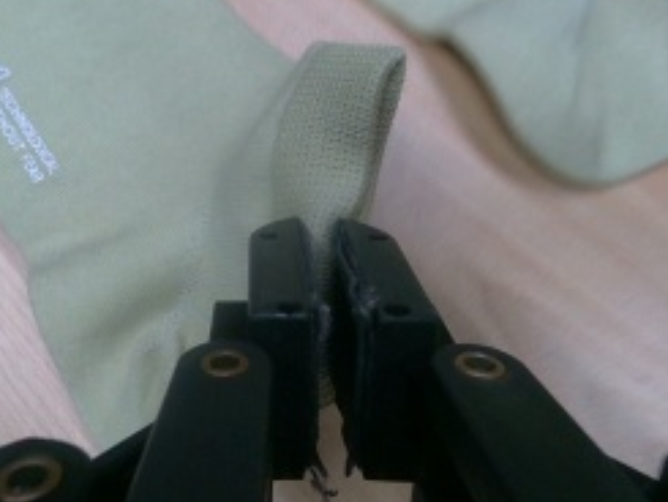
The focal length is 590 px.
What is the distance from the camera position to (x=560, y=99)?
156 millimetres

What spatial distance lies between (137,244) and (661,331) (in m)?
0.116

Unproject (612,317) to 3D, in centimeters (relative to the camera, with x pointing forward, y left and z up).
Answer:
(14.1, -6.1, -1.5)

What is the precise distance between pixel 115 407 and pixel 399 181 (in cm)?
8.3

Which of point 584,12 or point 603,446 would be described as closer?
point 603,446

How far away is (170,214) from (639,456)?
111mm

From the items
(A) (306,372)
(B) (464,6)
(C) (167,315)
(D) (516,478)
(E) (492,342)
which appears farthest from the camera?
(B) (464,6)

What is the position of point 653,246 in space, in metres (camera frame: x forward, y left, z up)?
(0.146, -0.073, 0.001)

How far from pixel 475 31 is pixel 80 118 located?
0.104 m

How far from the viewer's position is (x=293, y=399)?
0.253 ft

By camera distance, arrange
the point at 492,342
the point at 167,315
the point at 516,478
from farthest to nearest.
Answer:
the point at 492,342 > the point at 167,315 > the point at 516,478

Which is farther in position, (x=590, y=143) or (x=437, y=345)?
(x=590, y=143)

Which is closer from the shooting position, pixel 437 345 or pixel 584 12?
pixel 437 345

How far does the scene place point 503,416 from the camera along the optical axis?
0.066 meters

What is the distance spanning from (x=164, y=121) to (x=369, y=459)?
0.092 m

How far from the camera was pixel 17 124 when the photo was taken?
0.137m

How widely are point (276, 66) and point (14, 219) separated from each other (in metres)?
0.074

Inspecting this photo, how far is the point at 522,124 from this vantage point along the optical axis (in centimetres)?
15.3

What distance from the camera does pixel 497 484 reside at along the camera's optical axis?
0.187 ft

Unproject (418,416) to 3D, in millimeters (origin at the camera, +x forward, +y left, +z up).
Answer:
(79, -11, -21)

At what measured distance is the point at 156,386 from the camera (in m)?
0.111

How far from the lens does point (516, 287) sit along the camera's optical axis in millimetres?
142

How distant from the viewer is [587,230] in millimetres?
146
